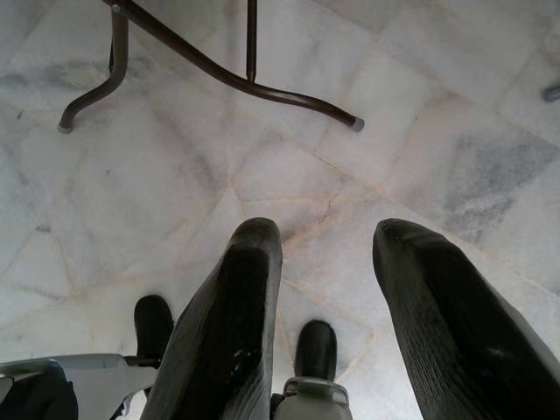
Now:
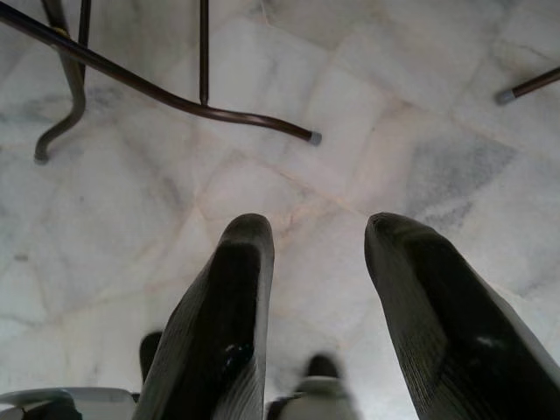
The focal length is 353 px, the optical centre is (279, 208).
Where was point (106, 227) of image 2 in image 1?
[134, 202]
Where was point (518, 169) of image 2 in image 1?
out of view
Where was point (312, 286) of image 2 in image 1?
[348, 274]
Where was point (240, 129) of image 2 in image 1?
[278, 109]
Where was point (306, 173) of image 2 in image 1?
[346, 159]
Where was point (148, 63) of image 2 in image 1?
[180, 33]
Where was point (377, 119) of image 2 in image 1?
[421, 108]
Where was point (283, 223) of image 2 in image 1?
[321, 209]
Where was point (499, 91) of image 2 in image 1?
[547, 87]
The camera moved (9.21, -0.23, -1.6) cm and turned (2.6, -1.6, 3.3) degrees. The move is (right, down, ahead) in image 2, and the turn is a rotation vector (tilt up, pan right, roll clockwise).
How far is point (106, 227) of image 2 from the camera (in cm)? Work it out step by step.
In image 1: (134, 202)
Lens distortion: small
Without the rotation = (134, 202) rotated by (-2.6, 1.6, -3.3) degrees = (146, 226)
Shift in x = 146 − 106 = 40 px
Pixels from centre = 146 − 279 = -133 px
Depth = (focal length × move right − pixels from centre × move ahead) ÷ shift = (353 × 9.21 − (-133) × (-1.6)) ÷ 40 = (3251.13 − 212.8) ÷ 40 = 3038.33 ÷ 40 = 76.0 cm
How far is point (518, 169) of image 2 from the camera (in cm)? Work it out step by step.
In image 1: out of view, so can't triangulate
Depth ≈ 65.7 cm
